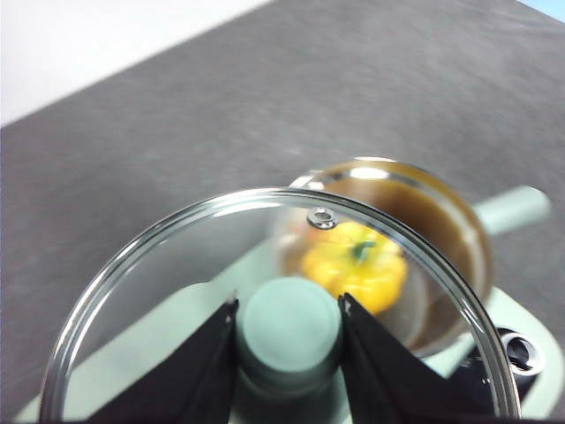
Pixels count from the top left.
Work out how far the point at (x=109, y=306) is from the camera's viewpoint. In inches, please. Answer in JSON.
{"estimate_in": 6.0}
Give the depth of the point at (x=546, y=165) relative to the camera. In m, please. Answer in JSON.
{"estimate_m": 0.515}
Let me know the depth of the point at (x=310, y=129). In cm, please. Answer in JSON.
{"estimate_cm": 53.3}
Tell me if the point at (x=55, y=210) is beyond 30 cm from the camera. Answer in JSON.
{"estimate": true}
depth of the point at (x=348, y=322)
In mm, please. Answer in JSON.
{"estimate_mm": 101}
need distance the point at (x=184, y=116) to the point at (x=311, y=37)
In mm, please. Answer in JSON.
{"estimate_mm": 254}
